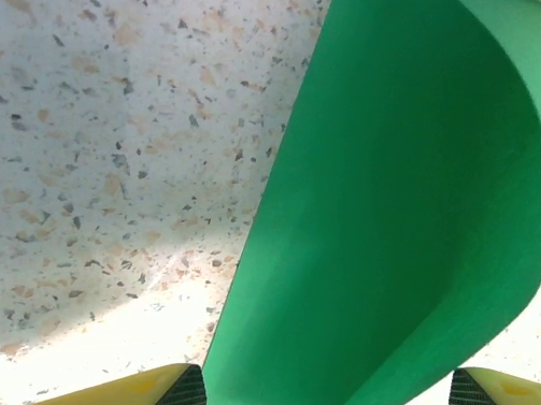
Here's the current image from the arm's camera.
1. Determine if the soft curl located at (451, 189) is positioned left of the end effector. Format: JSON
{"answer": false}
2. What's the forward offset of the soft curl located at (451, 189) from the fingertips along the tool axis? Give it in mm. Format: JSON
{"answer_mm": 69}
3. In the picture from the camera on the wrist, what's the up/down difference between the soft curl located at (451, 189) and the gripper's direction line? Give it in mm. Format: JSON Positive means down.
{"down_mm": -20}
